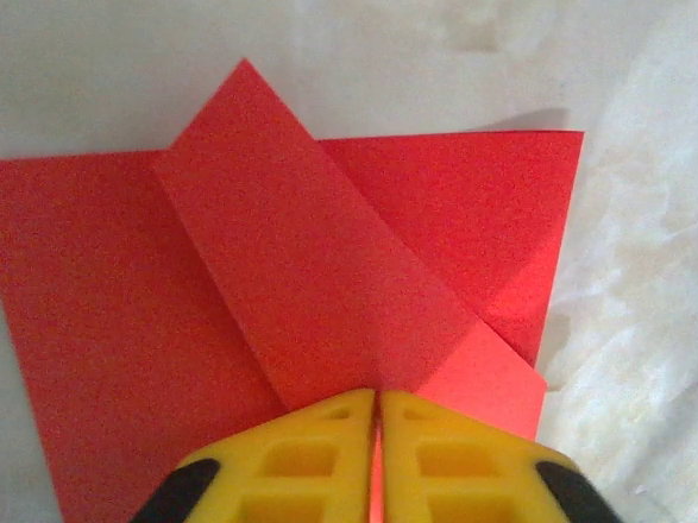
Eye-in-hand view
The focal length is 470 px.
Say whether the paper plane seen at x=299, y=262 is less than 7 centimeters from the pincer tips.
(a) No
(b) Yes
(b) Yes
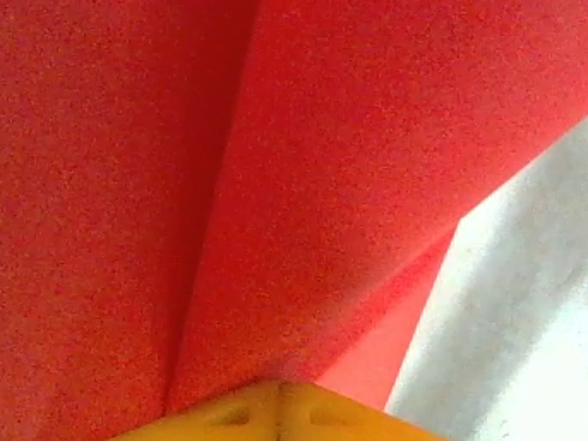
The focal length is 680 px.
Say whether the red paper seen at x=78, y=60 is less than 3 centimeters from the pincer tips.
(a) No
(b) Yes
(a) No
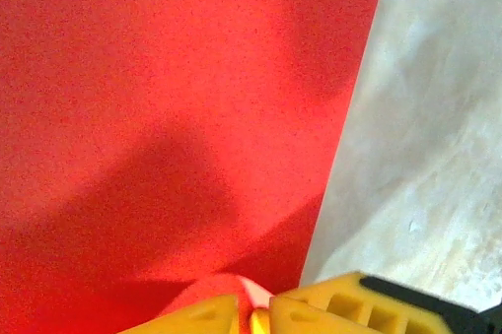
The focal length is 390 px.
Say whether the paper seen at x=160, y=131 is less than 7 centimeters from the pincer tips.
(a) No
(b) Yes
(b) Yes
